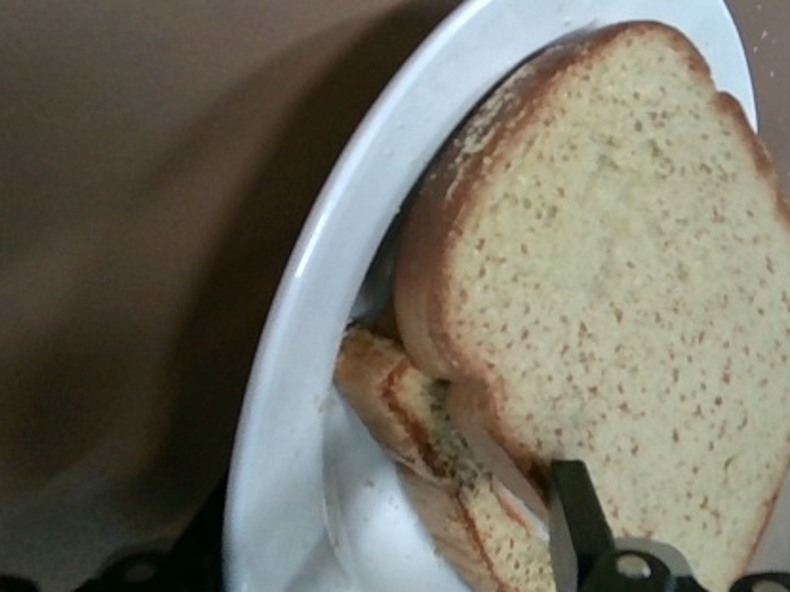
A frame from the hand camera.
the plate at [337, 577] sideways distance from gripper (cm): left: 1.5
wrist-cam vertical offset from the gripper axis to the plate (cm): down: 1.5
